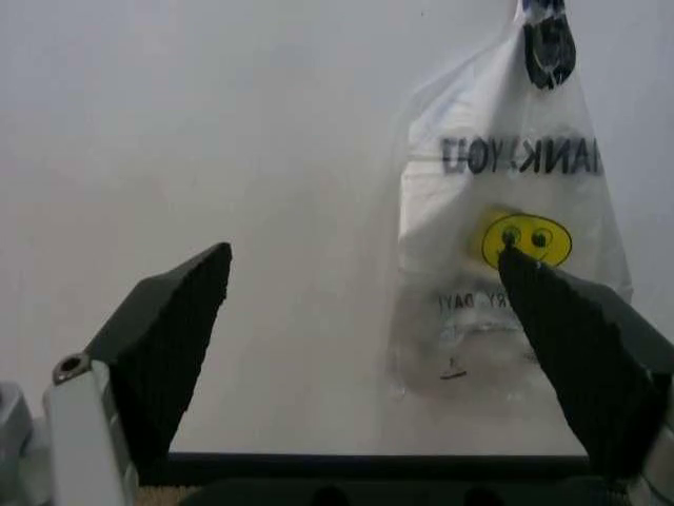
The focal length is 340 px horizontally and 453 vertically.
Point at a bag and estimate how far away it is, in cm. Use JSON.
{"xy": [501, 163], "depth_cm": 41.5}
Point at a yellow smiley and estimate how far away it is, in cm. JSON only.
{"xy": [537, 236], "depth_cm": 43.1}
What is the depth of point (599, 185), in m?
0.42
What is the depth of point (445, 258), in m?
0.43
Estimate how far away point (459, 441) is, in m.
0.57
